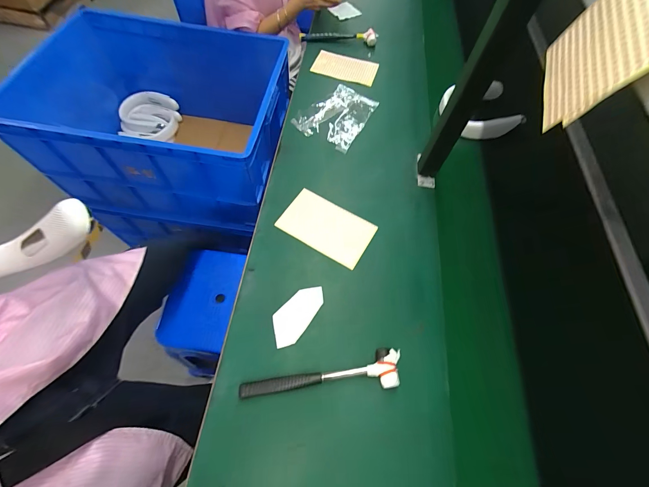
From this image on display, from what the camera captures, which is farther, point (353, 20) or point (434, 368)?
point (353, 20)

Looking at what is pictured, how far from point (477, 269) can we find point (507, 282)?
68 millimetres

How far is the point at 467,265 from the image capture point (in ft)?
2.293

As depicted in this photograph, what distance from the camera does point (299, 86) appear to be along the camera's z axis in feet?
2.606

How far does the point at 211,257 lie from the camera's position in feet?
2.803

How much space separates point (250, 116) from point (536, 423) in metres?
1.297

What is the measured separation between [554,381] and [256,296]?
652mm

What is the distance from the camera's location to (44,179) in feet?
5.333

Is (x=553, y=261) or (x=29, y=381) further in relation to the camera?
(x=553, y=261)

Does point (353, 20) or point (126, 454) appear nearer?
point (126, 454)

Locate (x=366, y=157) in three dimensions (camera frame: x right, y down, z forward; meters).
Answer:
(0.102, -0.207, 0.703)

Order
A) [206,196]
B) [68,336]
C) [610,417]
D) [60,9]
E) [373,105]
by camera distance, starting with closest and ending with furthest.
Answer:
[68,336]
[610,417]
[373,105]
[206,196]
[60,9]

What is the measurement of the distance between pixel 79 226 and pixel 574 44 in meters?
0.597

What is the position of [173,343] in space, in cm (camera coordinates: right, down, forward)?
(-39.6, 26.4, 76.9)

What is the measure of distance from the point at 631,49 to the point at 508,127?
602 mm

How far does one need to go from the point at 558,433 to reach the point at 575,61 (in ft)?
2.194

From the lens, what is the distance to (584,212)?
23.68 inches

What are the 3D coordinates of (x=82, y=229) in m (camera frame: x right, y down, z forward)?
(-0.317, -0.018, 0.383)

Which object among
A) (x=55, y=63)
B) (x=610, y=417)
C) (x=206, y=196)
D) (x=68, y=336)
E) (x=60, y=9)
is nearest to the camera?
(x=68, y=336)

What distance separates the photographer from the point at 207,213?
974 mm

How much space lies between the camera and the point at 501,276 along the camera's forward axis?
679 millimetres

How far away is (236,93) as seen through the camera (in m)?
1.114

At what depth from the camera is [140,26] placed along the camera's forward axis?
94.0 cm
